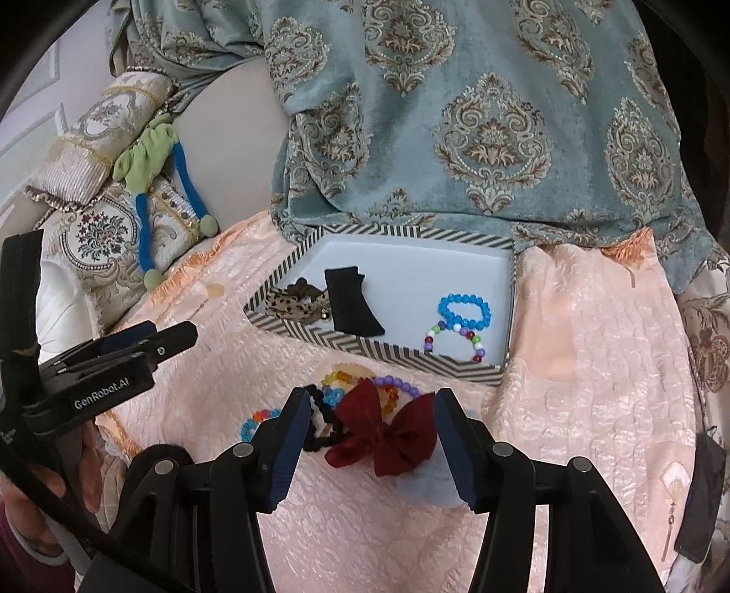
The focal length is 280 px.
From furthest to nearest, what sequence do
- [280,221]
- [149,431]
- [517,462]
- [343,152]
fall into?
[280,221], [343,152], [149,431], [517,462]

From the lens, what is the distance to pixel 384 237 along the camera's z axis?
450mm

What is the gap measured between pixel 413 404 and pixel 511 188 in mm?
410

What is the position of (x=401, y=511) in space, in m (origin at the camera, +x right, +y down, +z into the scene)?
(0.026, 0.145, 0.183)

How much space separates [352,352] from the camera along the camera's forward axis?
313 mm

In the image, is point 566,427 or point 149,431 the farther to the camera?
point 149,431

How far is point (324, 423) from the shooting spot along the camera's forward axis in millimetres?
256

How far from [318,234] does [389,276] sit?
167 mm

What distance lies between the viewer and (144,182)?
591mm

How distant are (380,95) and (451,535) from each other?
1.967 feet

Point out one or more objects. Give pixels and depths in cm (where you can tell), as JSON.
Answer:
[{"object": "blue bead bracelet", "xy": [463, 310]}, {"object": "embroidered cushion", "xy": [96, 237]}, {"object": "purple bead bracelet", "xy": [402, 383]}, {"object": "mixed-color bead bracelet", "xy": [453, 342]}, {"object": "leopard-print hair tie", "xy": [297, 306]}, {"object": "dark red bow", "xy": [384, 431], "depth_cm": 20.0}]

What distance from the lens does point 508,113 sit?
0.330m

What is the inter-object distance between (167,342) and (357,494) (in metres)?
0.182

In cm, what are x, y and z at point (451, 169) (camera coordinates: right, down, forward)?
(14.5, -26.6, 41.6)

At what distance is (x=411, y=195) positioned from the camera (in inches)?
18.53

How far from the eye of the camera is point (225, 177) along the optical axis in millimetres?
670

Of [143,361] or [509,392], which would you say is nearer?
[143,361]

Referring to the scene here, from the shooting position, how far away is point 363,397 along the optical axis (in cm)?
23.0
